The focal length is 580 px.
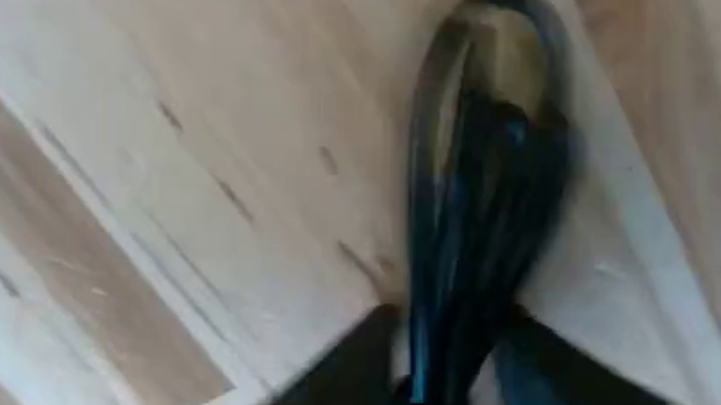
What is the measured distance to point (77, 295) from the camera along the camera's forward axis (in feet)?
0.37

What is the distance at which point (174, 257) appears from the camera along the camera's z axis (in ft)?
0.35

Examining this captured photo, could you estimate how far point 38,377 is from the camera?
0.12 metres

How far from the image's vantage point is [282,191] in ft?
0.33

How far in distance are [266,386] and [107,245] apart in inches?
1.59

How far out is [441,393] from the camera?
100 mm

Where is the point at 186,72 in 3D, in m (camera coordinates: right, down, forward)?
(-0.028, -0.021, 0.096)

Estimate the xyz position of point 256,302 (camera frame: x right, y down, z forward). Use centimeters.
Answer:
(-1.9, 1.9, 10.9)

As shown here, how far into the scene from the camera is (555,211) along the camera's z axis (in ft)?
0.30

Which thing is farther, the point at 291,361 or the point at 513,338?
the point at 291,361

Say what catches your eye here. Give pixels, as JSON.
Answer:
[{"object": "black cable", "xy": [484, 150]}]

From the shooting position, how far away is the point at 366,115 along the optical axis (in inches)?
3.73

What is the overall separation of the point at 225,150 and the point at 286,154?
1.0 cm

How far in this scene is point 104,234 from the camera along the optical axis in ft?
0.35

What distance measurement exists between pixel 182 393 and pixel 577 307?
0.08m

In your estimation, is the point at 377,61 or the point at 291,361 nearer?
the point at 377,61

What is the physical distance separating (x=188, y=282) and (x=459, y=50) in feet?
0.21

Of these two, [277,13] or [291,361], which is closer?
[277,13]
